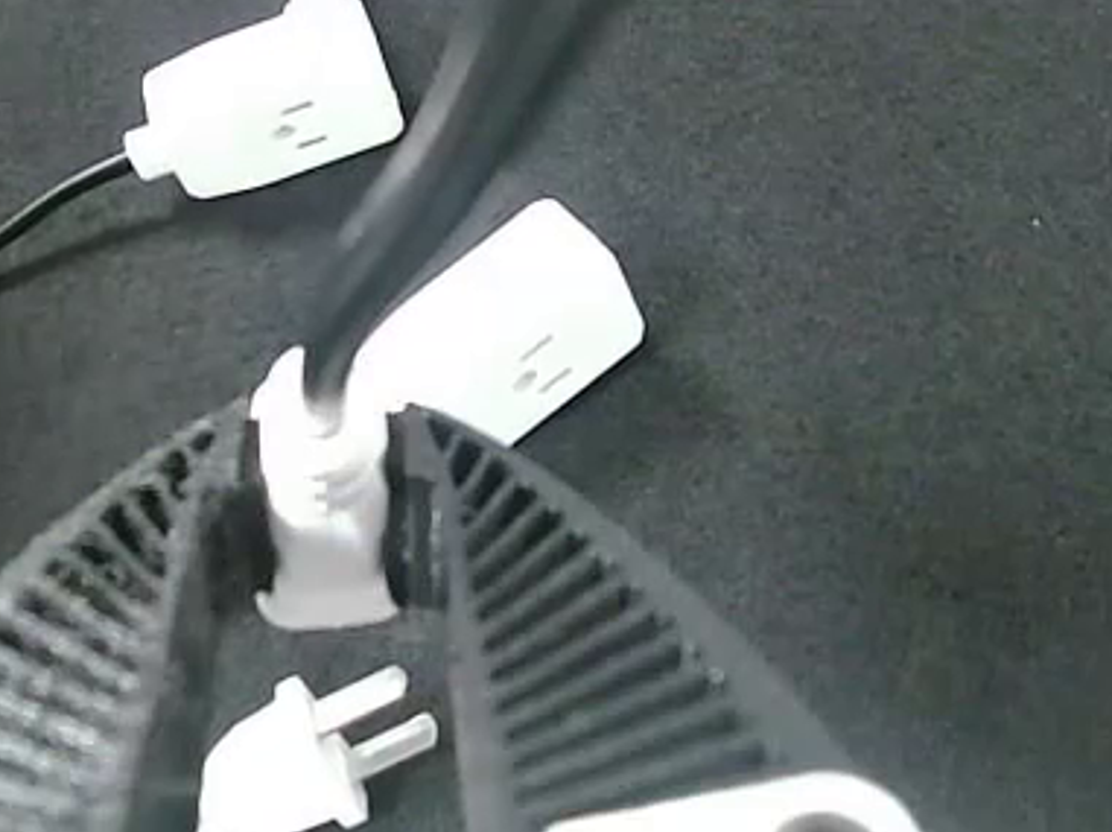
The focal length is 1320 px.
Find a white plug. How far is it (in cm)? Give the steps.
Position in the image: (287, 94)
Opposite edges: (145, 98), (367, 17)
Size in pixels = sqrt((367 - 145)^2 + (98 - 17)^2) = 236 px
Real size ≈ 4.8 cm
Depth = focal length * real size / size in pixels = 1320 * 4.8 / 236 = 26.8 cm
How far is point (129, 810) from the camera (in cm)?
8.4
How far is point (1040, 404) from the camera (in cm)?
21.2
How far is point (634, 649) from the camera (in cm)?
9.6
